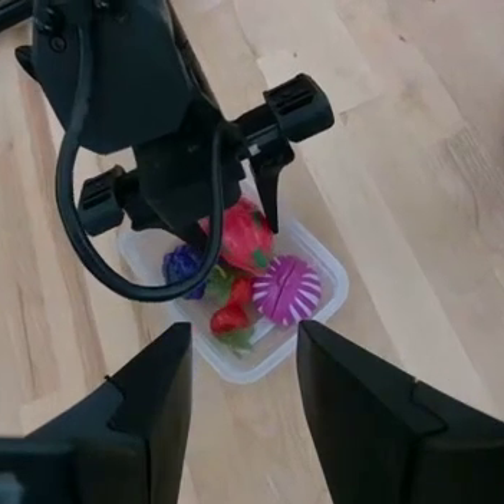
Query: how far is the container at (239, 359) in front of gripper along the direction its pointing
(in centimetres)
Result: 23.3 centimetres or so.
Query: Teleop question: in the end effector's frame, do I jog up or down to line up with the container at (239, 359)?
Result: Shift down.
